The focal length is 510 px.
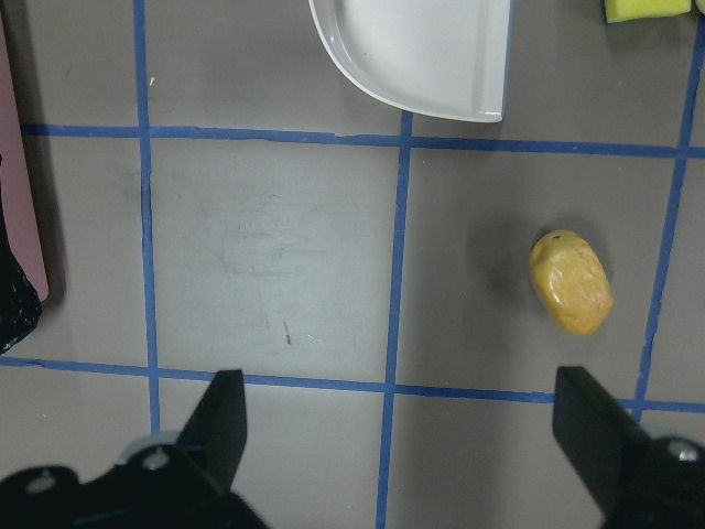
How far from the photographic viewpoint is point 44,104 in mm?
482

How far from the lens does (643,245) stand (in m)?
0.461

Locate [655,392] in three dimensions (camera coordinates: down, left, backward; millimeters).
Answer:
(121, -278, -473)

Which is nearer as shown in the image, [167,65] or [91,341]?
[167,65]

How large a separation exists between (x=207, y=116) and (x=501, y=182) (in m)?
0.278

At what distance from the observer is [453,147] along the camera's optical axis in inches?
18.19

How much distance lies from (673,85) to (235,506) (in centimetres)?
50.6

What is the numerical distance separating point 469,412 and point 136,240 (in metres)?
0.360

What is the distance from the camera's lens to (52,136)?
485 millimetres

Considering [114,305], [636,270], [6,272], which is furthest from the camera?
[114,305]

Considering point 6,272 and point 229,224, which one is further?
point 229,224

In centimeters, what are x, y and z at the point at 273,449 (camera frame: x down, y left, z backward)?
(18.3, 8.2, -50.3)

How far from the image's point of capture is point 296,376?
1.620ft

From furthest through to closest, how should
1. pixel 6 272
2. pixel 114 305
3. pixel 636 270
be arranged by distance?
pixel 114 305
pixel 636 270
pixel 6 272

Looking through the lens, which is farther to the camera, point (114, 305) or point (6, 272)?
point (114, 305)

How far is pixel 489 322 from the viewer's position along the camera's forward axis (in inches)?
18.77

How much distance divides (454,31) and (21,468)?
1.958ft

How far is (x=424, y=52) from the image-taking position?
0.431 meters

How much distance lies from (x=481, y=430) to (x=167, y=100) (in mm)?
429

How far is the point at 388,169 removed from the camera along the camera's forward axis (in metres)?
0.468

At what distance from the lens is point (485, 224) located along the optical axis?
468 mm

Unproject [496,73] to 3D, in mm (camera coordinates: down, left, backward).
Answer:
(-162, -118, -433)

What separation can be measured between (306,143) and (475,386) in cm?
27.7
